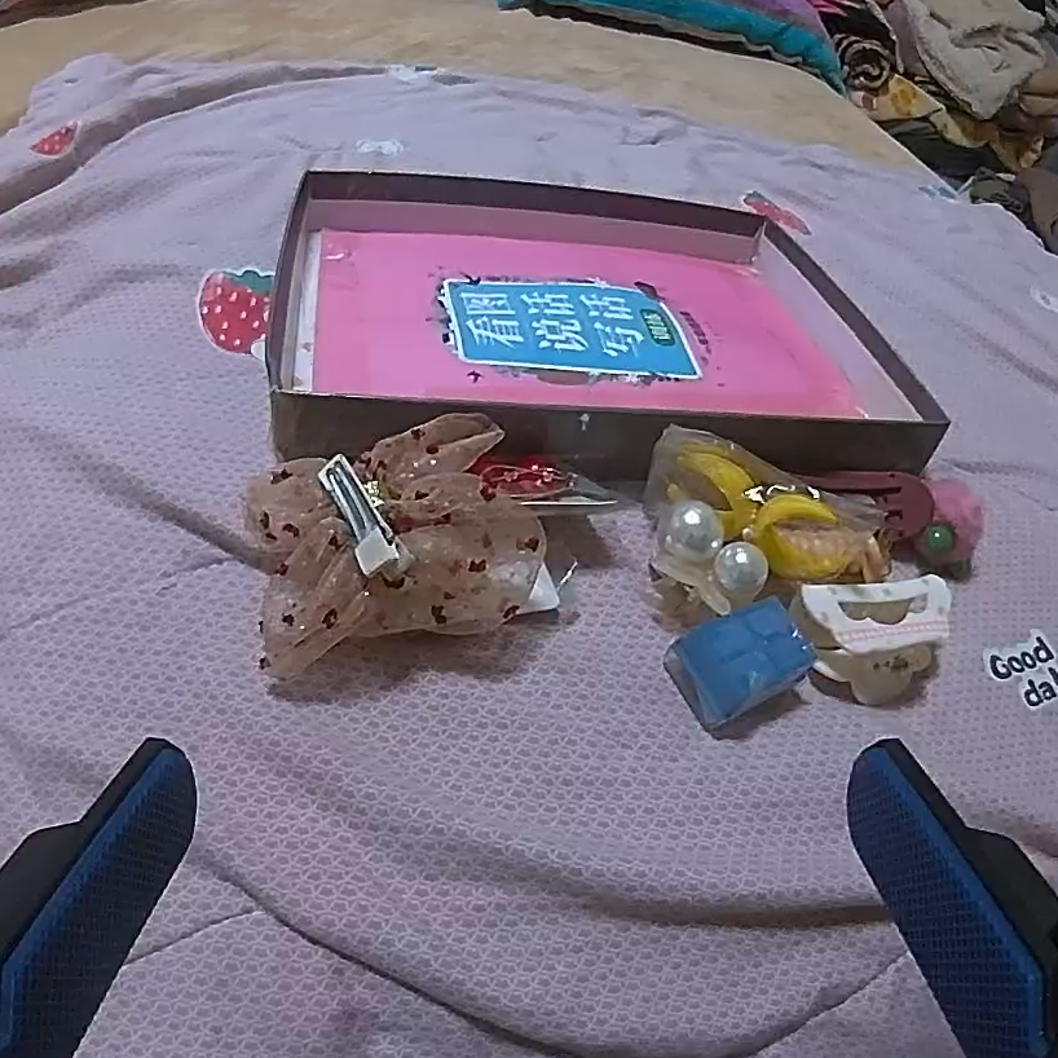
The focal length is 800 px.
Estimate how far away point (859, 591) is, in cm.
27.9
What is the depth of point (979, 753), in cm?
26.4
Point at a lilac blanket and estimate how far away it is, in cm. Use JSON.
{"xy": [498, 955], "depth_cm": 19.5}
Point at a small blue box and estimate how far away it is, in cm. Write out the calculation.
Position in the image: (743, 657)
Edge pixels: (716, 617), (763, 701)
Span in the image = √((763 − 716)² + (701 − 617)²) = 96 px
True span ≈ 3.2 cm
Distance = focal length × true span / span in the image = 800 × 3.2 / 96 = 26.7 cm
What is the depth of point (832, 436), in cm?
32.6
